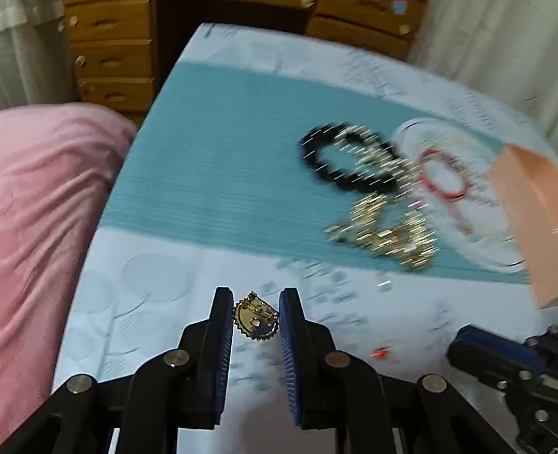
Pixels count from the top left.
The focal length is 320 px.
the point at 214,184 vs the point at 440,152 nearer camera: the point at 214,184
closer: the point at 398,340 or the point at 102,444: the point at 102,444
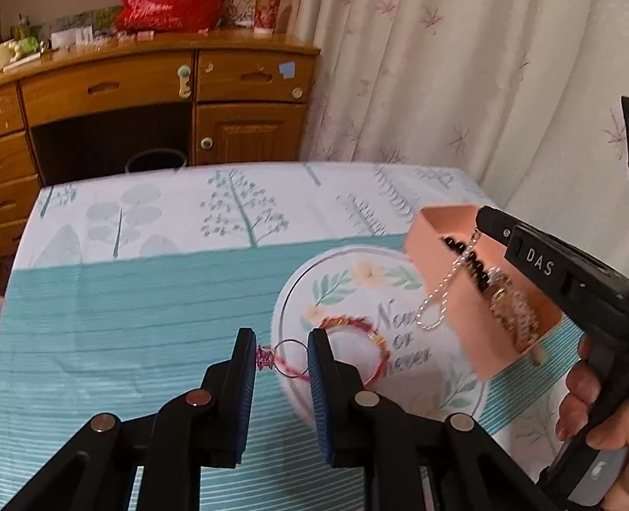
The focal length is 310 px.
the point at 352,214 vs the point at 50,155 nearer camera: the point at 352,214
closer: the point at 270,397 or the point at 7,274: the point at 270,397
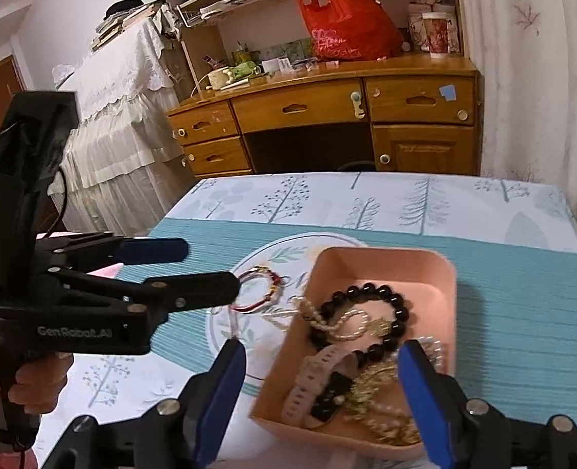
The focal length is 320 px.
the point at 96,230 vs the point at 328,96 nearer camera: the point at 328,96
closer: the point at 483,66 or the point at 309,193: the point at 309,193
